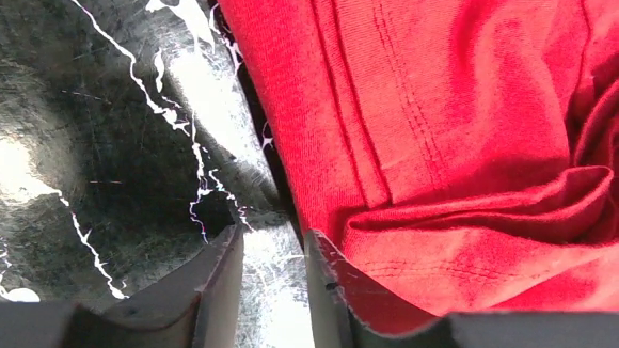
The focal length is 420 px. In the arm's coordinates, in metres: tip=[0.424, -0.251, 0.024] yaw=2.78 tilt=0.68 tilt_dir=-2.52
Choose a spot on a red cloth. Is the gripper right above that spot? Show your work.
Red cloth: pixel (432, 65)
Spot straight below the gripper: (263, 230)
Error right in the image ≈ 0.057 m
Error up in the image ≈ 0.061 m
Image right, in the arm's axes = (cos(yaw), sin(yaw)) = (cos(2.78), sin(2.78)) = (-0.935, 0.354)
Image up, in the arm's axes = (-sin(yaw), cos(yaw)) = (-0.354, -0.935)
Move = error right × image right + error up × image up = 0.057 × (-0.935, 0.354) + 0.061 × (-0.354, -0.935) = (-0.075, -0.037) m
New position = tip + move = (0.424, -0.251) + (-0.075, -0.037) = (0.349, -0.288) m
Distance to move = √((-0.075)² + (-0.037)²) = 0.084 m
Lined up (within 0.02 m)? 0.084 ≥ 0.02, so no
